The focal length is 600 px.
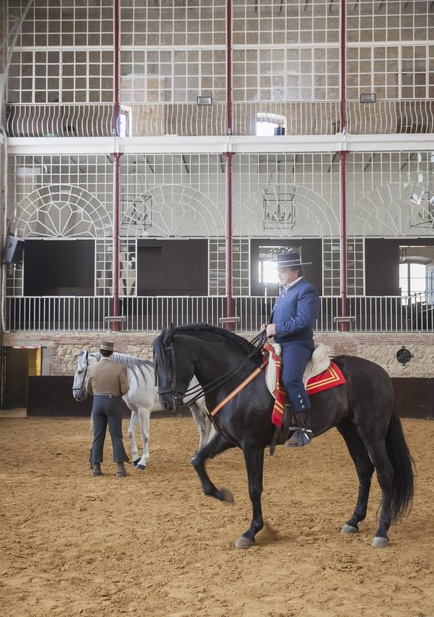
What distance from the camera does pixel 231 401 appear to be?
5199mm

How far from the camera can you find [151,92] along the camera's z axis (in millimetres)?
21109

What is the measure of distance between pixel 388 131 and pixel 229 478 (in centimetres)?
1588

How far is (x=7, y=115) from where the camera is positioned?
17.6 meters

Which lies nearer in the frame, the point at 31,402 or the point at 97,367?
the point at 97,367

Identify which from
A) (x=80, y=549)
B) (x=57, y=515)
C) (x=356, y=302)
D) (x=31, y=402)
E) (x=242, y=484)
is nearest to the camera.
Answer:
(x=80, y=549)

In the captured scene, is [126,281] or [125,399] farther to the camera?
[126,281]

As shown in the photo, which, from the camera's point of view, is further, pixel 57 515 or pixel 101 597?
pixel 57 515

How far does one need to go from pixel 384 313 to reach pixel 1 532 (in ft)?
53.2

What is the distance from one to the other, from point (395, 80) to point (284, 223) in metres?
6.23

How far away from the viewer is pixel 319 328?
59.8 feet

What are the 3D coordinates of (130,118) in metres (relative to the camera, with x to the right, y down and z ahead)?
(-3.07, -6.71, 21.23)

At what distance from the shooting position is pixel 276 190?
806 inches

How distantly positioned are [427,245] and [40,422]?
1506cm

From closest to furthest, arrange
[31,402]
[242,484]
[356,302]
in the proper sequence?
[242,484] < [31,402] < [356,302]

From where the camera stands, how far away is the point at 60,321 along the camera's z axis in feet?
59.0

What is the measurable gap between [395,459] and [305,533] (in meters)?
1.06

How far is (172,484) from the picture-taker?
25.7 ft

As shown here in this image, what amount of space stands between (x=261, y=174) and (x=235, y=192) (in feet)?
3.66

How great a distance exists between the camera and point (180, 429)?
1365 cm

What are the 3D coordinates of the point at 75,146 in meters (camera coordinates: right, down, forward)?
(-4.01, -4.59, 16.98)

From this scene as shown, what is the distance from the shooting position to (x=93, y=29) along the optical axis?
63.9 feet

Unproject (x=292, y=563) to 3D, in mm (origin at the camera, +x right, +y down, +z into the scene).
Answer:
(571, 1941, 4559)
